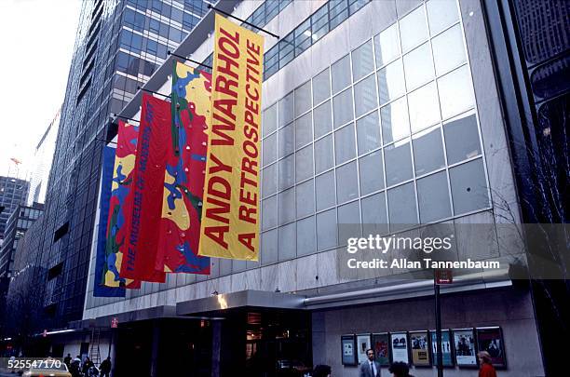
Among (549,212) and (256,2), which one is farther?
(256,2)

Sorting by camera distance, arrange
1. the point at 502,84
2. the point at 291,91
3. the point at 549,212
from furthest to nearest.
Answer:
the point at 291,91 > the point at 502,84 > the point at 549,212

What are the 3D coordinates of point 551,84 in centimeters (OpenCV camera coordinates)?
(769, -301, 1282)

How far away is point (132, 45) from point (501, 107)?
56.9 metres

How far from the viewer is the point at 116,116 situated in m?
53.4

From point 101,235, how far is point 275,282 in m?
20.4

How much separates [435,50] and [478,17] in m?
1.83

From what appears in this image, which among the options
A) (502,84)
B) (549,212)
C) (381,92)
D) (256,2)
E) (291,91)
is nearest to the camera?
(549,212)

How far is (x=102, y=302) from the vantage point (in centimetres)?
4188

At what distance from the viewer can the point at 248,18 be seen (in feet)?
96.1

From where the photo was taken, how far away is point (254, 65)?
2102cm

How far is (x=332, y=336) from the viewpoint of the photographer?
1758cm

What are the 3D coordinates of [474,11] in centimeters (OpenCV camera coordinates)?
(640, -597, 1502)

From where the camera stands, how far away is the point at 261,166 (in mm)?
24281

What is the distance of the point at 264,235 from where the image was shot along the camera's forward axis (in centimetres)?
2247

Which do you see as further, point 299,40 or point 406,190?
point 299,40

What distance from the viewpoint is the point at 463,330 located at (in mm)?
13398

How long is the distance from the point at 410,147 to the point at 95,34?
78255mm

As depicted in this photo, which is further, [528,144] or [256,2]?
[256,2]

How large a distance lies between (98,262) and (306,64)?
22044 millimetres

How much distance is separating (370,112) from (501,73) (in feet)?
18.3

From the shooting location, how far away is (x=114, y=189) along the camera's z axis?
103 ft

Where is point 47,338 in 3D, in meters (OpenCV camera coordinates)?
(-35.21, 22.27, 66.06)
